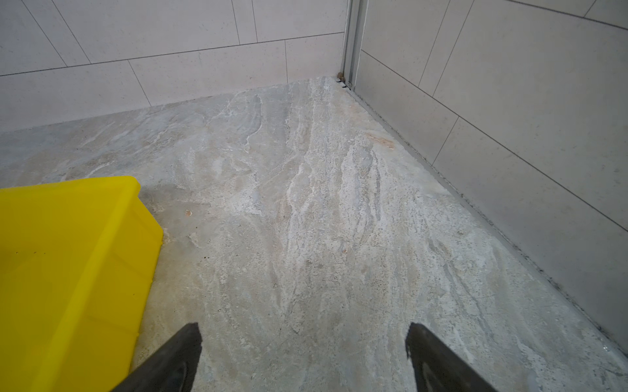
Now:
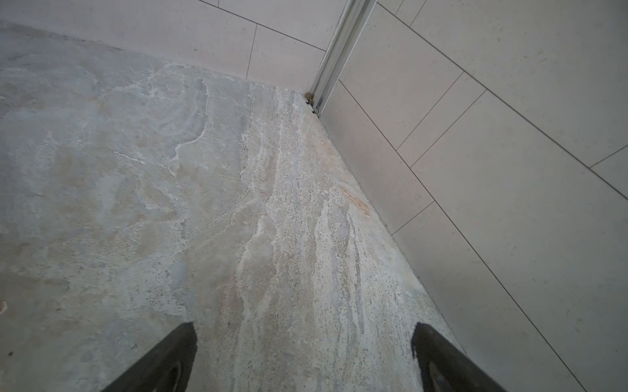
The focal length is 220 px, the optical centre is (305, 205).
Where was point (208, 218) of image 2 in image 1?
[268, 169]
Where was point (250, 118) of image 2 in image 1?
[291, 107]
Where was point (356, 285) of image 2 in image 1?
[376, 194]
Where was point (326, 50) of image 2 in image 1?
[344, 31]
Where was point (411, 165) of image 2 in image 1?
[430, 93]
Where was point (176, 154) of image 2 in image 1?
[247, 141]
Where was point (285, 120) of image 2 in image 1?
[318, 100]
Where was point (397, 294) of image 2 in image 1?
[417, 196]
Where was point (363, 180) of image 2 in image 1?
[397, 126]
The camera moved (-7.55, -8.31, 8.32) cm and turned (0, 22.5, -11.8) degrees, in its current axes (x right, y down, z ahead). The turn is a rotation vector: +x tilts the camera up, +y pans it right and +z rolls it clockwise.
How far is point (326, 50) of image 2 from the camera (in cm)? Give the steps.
Same point in image 1: (344, 31)
Lens distortion: small, but non-square pixels can throw off triangulation
Depth by eye ≈ 40.2 cm
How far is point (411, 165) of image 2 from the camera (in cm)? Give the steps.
Same point in image 1: (430, 93)
Lens distortion: small
Without the rotation = (430, 93) rotated by (0, -22.5, 11.8) degrees = (350, 124)
Disparity in x = 350 - 411 = -61 px
Pixels from centre = 350 - 305 = 45 px
Depth = (focal length × move right - pixels from centre × move ahead) / disparity = (220 × (-7.55) - 45 × 8.32) / (-61) = (-1661 - 374.4) / (-61) = -2035.4 / (-61) = 33.4 cm
